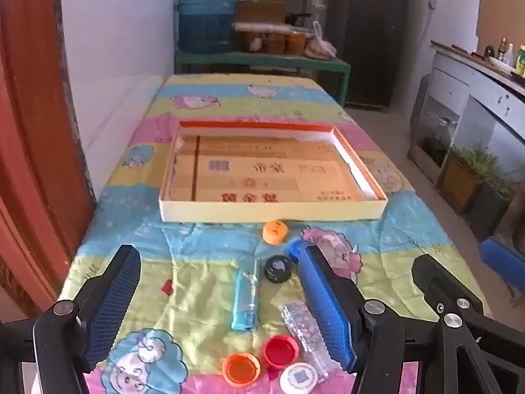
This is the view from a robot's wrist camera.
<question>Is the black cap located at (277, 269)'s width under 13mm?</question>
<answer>nope</answer>
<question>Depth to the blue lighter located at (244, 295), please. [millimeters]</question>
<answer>256mm</answer>
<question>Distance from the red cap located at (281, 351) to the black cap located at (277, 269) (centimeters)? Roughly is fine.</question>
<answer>9cm</answer>
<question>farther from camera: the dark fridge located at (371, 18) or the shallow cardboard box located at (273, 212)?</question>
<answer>the dark fridge</answer>
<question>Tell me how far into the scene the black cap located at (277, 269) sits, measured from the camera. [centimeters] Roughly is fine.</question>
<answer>28cm</answer>
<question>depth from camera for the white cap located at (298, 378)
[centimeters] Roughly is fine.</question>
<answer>18cm</answer>
